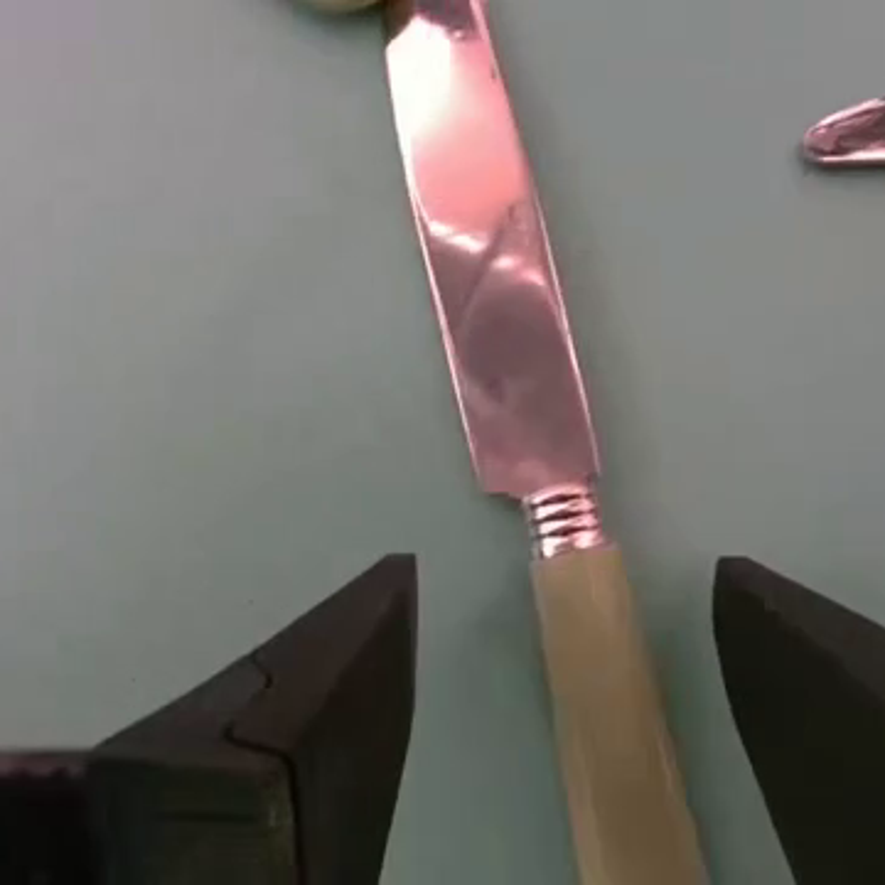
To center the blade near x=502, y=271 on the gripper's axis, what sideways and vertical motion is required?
0.9 centimetres to the left and 4.0 centimetres up
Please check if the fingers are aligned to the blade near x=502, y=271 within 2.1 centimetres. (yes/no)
no
